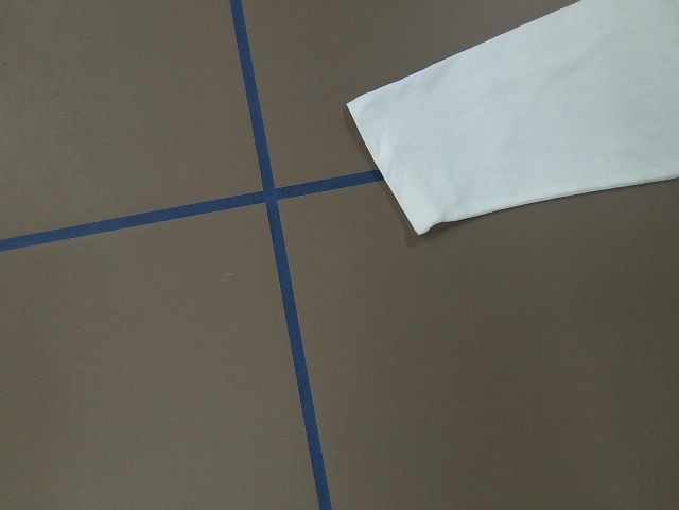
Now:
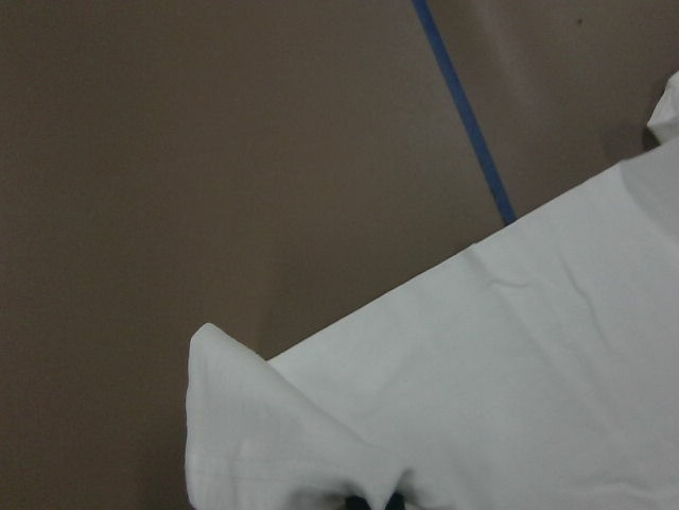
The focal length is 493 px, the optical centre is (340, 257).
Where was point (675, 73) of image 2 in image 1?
out of view
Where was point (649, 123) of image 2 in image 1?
out of view
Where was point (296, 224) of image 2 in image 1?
out of view
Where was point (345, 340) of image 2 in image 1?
[560, 24]
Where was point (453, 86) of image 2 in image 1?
out of view
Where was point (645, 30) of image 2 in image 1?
out of view
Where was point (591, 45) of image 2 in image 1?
out of view
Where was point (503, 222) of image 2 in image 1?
out of view
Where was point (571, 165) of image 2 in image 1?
out of view
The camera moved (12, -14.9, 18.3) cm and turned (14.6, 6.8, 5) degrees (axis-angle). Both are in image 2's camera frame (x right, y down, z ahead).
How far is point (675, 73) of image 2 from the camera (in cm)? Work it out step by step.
Same point in image 1: out of view, so can't triangulate
Estimated depth ≈ 38.7 cm
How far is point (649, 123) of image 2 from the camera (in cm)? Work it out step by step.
Same point in image 1: out of view, so can't triangulate
Estimated depth ≈ 36.7 cm
